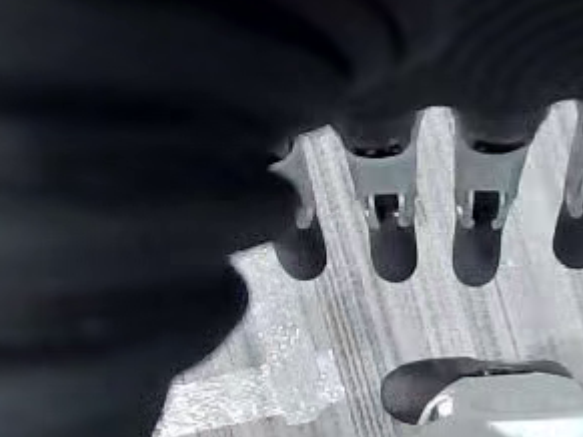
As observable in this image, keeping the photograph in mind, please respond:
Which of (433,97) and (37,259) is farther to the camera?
(433,97)

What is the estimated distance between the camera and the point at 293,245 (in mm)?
175

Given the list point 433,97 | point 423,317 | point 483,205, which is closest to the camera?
point 433,97

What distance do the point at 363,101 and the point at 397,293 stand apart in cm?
51.2

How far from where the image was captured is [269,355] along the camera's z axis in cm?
62.5

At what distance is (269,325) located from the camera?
0.626 metres

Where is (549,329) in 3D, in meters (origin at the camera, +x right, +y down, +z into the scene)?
(0.235, 0.099, 0.543)

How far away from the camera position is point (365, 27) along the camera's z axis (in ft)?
0.221

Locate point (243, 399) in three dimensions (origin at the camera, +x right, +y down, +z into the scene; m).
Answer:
(-0.049, 0.181, 0.629)

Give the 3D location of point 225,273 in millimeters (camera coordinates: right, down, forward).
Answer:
(-7, 6, 68)

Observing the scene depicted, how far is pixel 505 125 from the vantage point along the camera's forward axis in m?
0.113

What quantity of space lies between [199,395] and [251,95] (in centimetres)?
61.5

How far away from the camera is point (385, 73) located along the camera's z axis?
8.2 cm

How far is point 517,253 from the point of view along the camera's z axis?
559mm

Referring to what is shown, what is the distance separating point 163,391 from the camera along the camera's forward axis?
63mm

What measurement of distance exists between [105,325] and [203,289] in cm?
1.1

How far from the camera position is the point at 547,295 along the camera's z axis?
54.7cm

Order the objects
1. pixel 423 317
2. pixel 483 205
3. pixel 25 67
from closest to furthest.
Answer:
pixel 25 67, pixel 483 205, pixel 423 317

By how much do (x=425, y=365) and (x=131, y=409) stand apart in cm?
52.3

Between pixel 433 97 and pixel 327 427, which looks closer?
pixel 433 97

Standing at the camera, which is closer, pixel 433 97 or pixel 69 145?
pixel 69 145

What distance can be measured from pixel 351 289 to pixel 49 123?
1.871ft

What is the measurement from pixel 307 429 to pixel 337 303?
0.130m
